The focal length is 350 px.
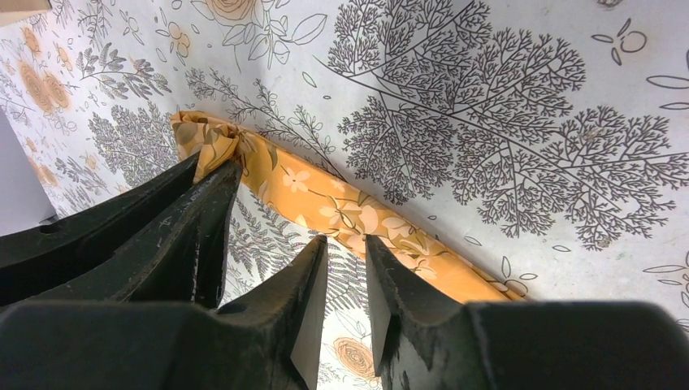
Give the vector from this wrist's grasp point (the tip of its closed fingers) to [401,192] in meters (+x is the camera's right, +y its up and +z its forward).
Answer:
(0.025, 0.021, 0.009)

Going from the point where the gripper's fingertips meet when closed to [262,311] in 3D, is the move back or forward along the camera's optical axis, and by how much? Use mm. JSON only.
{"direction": "back", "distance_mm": 79}

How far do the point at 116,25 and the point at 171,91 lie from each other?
0.051 m

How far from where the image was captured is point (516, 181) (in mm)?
129

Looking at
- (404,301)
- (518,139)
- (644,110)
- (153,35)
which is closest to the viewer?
(404,301)

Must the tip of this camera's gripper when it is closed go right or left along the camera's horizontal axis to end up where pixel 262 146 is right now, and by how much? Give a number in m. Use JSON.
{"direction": "left", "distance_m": 0.044}

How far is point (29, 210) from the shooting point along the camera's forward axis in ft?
1.733

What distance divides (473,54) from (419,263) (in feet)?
0.287

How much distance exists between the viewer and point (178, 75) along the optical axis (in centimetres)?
20.1

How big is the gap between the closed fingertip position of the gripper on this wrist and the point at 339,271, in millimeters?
64

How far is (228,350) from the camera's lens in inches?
1.71

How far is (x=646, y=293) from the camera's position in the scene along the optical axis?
0.405 feet

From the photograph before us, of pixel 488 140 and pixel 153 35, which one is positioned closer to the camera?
pixel 488 140

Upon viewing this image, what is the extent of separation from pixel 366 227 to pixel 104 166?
0.280 meters

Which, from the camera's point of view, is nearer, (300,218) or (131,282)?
(131,282)

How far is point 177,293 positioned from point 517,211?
156 mm

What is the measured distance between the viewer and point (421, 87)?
131 mm

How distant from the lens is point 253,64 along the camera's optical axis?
16.8 centimetres

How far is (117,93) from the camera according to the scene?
0.245 m

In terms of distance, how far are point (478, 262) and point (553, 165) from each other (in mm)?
54

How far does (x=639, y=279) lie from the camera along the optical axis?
122 millimetres

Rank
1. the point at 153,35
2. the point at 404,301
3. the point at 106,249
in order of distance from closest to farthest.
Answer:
1. the point at 404,301
2. the point at 106,249
3. the point at 153,35

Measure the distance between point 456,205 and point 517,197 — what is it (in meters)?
0.024

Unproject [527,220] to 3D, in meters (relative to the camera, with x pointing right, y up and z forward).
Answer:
(0.069, -0.008, 0.134)

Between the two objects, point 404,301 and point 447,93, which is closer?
point 404,301

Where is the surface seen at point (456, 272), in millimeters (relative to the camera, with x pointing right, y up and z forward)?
(47, -32, 151)

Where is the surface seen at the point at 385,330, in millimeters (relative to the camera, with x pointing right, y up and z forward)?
(8, -29, 78)
